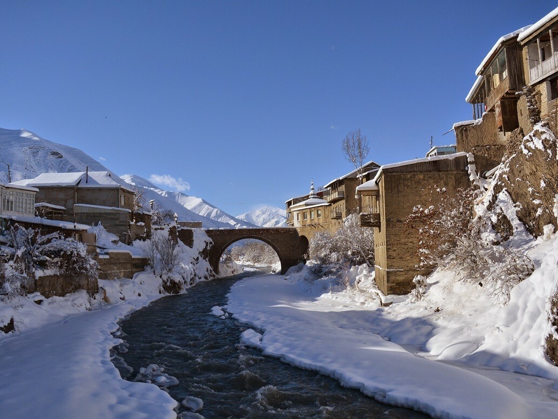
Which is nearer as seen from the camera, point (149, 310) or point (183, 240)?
point (149, 310)

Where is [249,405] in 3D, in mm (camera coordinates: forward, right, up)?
(7276, -590, -3859)

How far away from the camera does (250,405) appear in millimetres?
7272

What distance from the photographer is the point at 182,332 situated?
13.7m

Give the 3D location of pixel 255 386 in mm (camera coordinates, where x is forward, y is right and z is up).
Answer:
(8363, -543, -3992)

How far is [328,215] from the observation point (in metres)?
39.5

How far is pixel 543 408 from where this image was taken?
19.6ft

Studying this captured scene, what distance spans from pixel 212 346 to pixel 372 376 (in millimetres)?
5514

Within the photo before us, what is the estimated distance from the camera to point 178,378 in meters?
8.74

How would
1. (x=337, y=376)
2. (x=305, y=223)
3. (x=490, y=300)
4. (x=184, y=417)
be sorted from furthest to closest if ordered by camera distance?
(x=305, y=223)
(x=490, y=300)
(x=337, y=376)
(x=184, y=417)

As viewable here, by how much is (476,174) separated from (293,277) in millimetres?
19673

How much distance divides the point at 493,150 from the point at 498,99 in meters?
2.35

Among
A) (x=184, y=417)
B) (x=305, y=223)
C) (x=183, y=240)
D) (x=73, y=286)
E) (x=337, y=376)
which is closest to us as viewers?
(x=184, y=417)

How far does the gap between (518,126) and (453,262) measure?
318 inches

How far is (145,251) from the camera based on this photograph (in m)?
28.0

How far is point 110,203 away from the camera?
3206 centimetres

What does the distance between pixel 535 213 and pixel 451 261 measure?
2.96 metres

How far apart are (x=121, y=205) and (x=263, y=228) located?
15.3m

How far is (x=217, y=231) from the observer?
40.4m

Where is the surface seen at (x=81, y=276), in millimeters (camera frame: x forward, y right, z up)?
(18082, -9788, -3316)

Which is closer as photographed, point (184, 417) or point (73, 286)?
point (184, 417)

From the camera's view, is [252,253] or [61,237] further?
[252,253]

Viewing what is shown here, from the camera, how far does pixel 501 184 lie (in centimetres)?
1374
